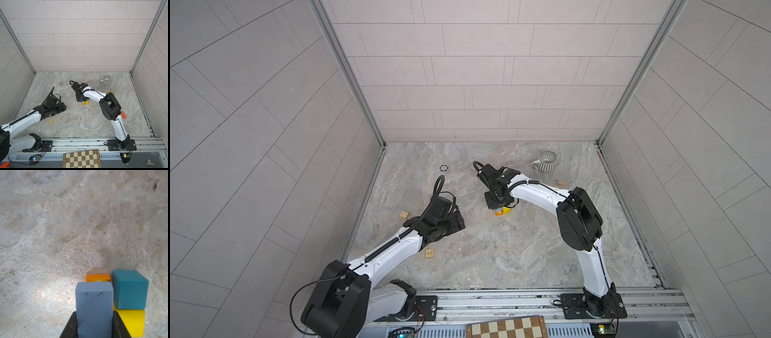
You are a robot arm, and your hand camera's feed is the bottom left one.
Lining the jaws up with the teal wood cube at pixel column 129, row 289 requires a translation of 3.4 centimetres right and 1.5 centimetres up.
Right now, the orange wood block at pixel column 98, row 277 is 3.8 centimetres from the gripper tips.
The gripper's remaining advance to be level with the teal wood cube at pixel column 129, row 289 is 1.7 centimetres.
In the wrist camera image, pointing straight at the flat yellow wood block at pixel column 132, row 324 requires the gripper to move down.
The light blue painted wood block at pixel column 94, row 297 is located 2.5 centimetres from the end effector's fingertips.
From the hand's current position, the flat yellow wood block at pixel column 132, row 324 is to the right.
